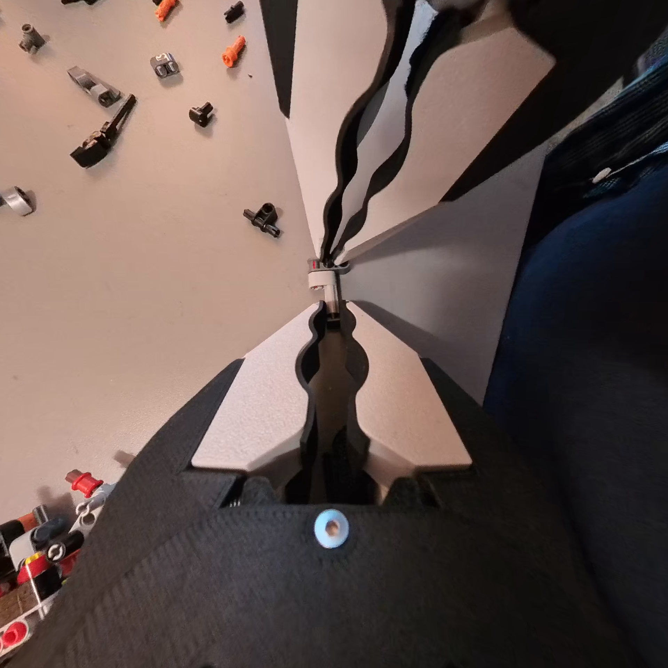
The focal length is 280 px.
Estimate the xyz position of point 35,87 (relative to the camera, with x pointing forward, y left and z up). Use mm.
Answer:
(182, 194, 160)

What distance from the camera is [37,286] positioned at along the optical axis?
15.3 centimetres

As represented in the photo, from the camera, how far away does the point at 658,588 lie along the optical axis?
0.295ft

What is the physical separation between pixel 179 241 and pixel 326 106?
0.117 metres

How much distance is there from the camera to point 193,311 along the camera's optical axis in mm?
153

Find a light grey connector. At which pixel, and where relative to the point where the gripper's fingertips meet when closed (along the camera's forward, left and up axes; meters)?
[321, 282], offset (0.000, 0.007, 0.012)

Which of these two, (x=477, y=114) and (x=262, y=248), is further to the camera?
(x=262, y=248)

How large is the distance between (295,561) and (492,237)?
18.5cm

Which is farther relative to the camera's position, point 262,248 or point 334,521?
point 262,248

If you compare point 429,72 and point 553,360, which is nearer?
point 429,72

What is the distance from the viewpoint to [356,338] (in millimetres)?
105

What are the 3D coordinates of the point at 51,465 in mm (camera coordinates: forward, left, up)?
(133, 135, -63)

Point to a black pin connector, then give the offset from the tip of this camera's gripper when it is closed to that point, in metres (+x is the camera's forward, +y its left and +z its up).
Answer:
[262,218], offset (0.009, 0.041, 0.050)

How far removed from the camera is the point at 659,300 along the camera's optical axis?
0.362 ft

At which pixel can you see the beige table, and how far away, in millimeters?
[144, 307], 152 millimeters

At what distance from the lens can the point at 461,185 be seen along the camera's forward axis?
0.296ft

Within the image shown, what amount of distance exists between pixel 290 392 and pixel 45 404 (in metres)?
0.144

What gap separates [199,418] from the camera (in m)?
0.074

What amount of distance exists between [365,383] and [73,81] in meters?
0.274

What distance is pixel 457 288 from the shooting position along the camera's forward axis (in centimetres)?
16.0
